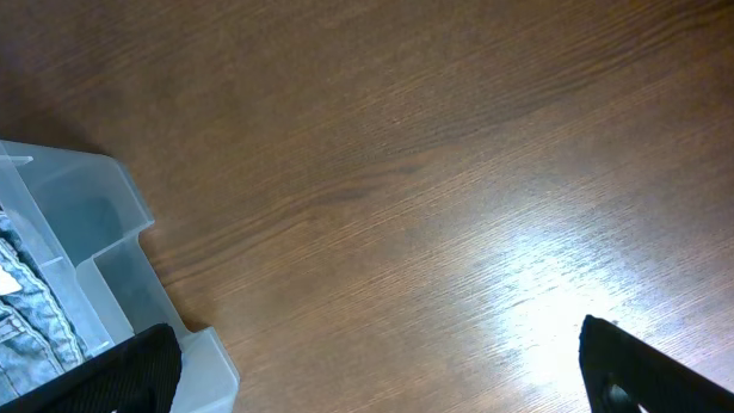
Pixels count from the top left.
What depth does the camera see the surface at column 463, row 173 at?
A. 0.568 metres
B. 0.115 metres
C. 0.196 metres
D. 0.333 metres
D.
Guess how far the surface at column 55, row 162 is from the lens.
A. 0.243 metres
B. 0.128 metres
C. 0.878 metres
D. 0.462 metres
A.
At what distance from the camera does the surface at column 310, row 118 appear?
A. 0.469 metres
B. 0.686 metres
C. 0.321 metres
C.
